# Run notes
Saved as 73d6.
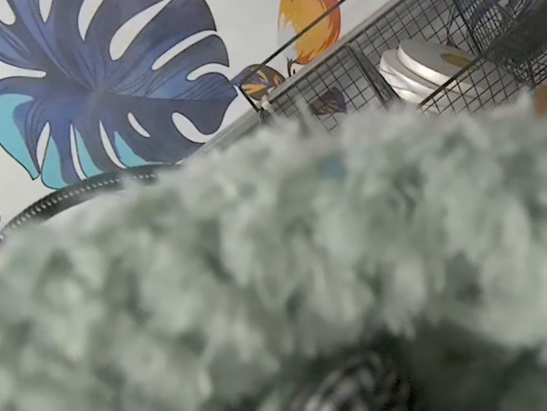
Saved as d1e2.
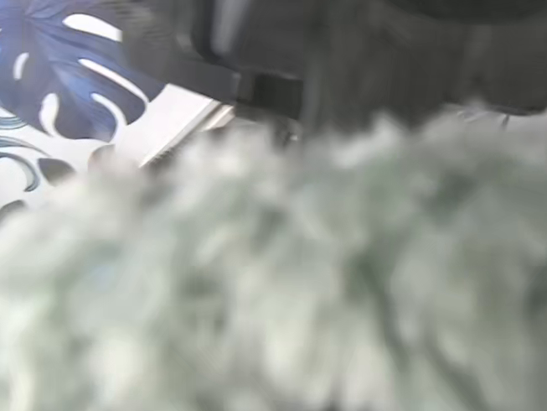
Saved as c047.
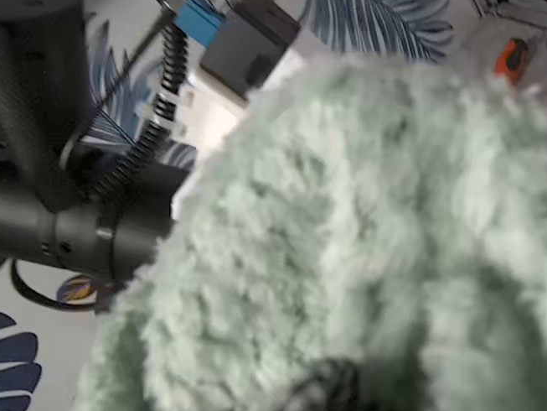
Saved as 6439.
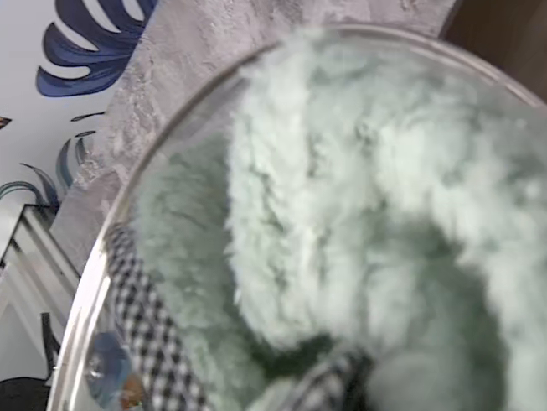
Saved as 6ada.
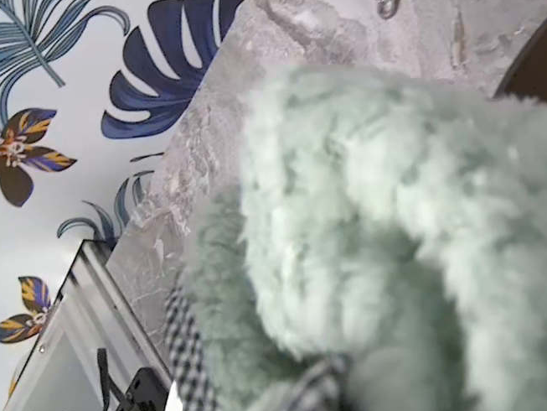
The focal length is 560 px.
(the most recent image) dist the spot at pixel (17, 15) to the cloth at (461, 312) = 63.7cm
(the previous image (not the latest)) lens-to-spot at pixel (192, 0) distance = 60.9cm
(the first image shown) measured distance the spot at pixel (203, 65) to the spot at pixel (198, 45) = 2.0cm
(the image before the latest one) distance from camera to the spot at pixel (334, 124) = 8.1cm
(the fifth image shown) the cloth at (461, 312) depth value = 6.9cm
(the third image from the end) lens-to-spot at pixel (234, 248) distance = 8.4cm
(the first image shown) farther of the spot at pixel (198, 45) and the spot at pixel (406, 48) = the spot at pixel (198, 45)
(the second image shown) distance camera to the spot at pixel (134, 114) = 68.0cm
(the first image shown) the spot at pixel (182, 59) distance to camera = 63.7cm
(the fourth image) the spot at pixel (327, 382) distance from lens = 7.2cm
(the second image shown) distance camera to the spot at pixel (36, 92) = 67.9cm
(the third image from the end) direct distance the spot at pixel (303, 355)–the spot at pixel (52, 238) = 24.7cm
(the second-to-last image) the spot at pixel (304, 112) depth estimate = 8.4cm
